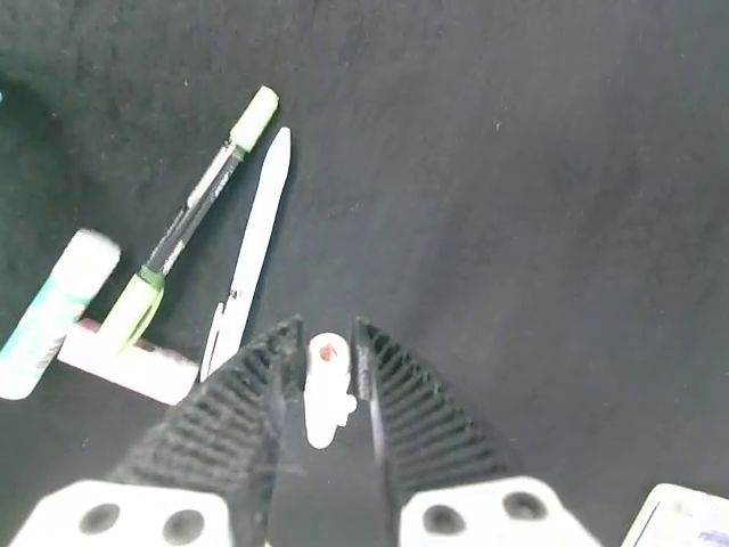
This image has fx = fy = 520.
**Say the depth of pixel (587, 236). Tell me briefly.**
Depth: 25.0 cm.

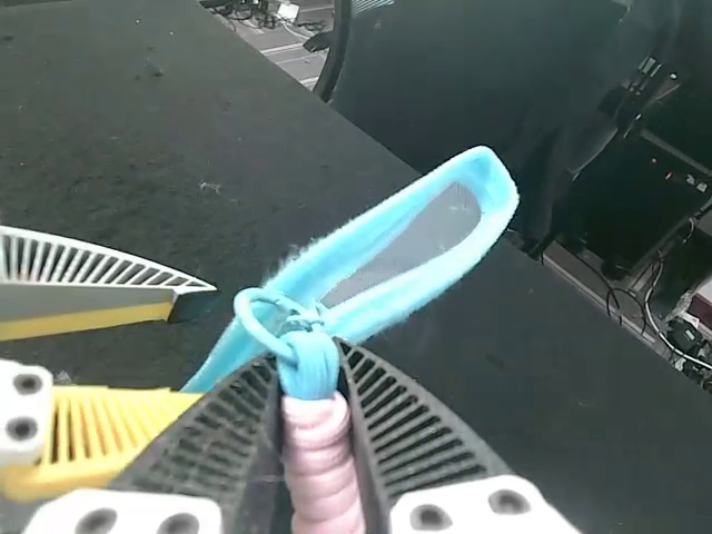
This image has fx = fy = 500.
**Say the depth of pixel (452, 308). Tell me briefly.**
Depth: 41.4 cm.

